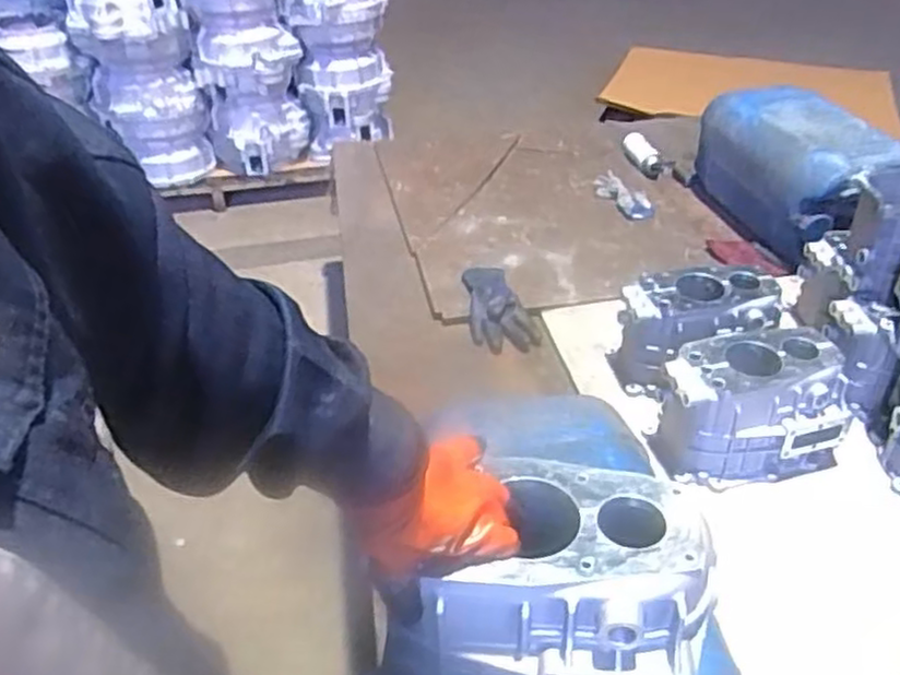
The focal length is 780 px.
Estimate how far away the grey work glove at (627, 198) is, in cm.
175.3
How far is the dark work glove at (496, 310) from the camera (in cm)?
143.3
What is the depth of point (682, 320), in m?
1.181
